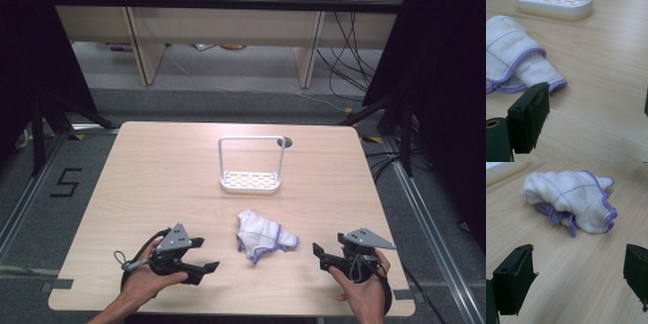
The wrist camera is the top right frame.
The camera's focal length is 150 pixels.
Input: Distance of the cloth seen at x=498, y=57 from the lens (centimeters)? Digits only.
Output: 17.8
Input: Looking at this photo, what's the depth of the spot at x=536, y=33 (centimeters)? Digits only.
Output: 26.5
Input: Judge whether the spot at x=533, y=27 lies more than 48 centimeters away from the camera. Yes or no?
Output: no
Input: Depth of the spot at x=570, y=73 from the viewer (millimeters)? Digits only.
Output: 194
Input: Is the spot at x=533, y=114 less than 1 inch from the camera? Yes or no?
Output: no
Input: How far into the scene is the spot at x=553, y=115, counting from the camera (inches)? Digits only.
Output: 6.4
